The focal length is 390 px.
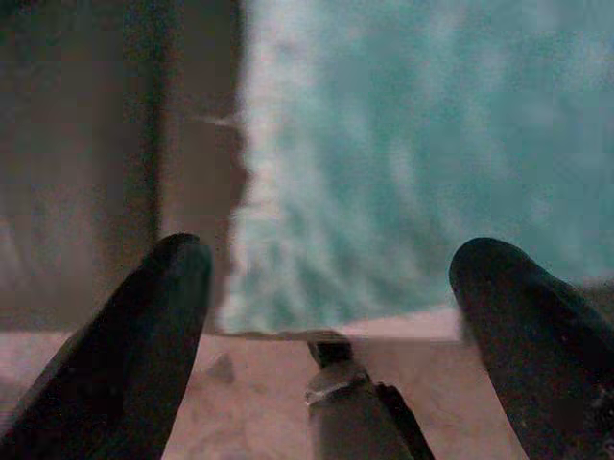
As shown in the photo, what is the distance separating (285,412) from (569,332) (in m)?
0.73

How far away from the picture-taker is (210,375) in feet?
2.33

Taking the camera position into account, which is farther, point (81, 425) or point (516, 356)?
point (516, 356)

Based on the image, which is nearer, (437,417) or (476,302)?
(476,302)

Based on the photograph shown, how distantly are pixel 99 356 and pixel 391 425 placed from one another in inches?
10.80

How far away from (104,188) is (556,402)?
0.752 feet

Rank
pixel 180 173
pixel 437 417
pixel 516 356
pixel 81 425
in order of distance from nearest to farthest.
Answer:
pixel 81 425, pixel 516 356, pixel 180 173, pixel 437 417

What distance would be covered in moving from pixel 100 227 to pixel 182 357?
0.17m

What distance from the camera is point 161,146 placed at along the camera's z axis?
8.41 inches

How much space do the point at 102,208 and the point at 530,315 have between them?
222mm

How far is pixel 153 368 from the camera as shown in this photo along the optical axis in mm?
65

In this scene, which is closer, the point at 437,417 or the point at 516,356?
the point at 516,356

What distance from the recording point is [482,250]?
9.2cm

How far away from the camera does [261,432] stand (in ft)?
2.36

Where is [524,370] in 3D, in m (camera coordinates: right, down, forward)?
(0.040, 0.026, 0.072)

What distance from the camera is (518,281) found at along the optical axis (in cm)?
7.8

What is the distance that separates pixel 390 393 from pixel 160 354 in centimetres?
29.7

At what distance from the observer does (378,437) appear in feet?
0.90

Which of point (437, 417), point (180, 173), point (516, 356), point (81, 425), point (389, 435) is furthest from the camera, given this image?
point (437, 417)

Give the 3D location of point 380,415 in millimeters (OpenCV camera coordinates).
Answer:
(54, 143, 297)

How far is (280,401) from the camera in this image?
0.71 meters

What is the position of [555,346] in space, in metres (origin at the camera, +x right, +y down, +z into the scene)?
(0.040, 0.019, 0.063)

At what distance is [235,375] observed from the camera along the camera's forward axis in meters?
0.71
